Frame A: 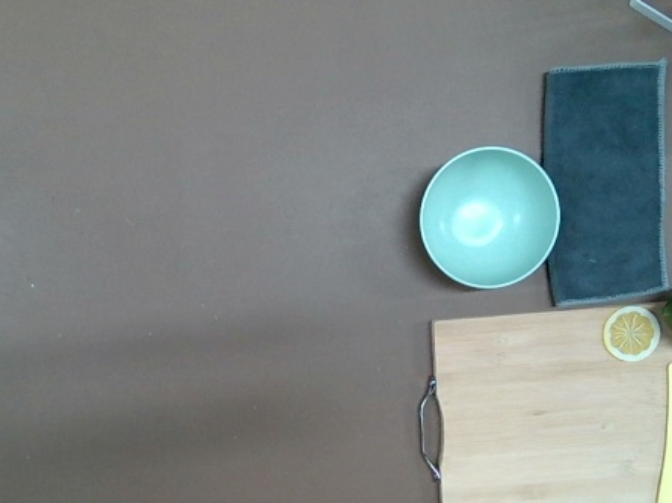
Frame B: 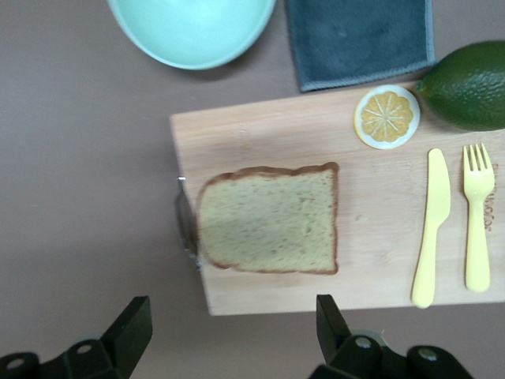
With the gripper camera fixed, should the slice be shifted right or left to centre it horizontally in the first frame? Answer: Left
